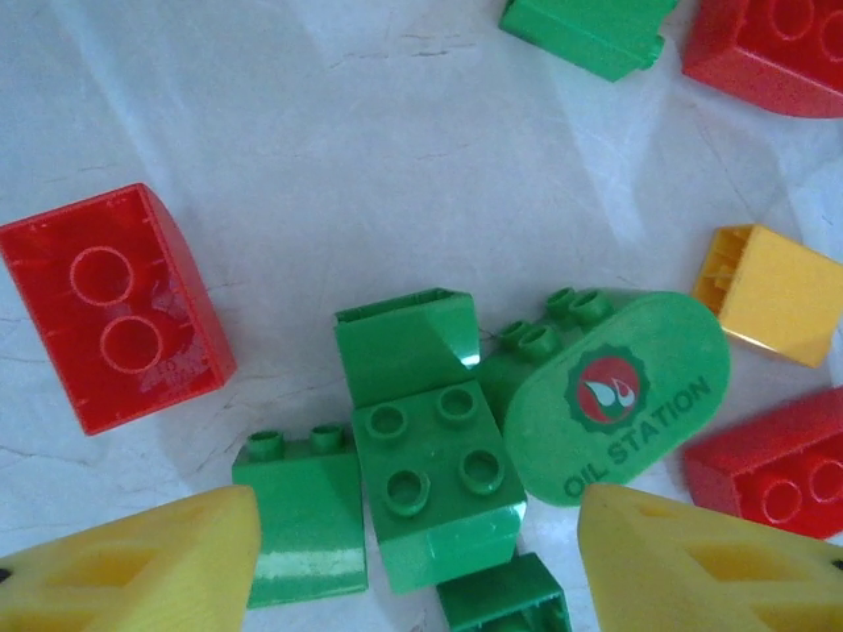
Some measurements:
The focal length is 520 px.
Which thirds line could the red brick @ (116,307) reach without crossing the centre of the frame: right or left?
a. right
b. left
b.
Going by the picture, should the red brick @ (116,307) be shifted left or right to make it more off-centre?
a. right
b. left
b.
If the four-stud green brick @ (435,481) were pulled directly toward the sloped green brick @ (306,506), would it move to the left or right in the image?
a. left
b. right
a.
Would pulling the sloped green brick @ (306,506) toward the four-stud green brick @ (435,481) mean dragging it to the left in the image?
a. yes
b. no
b.
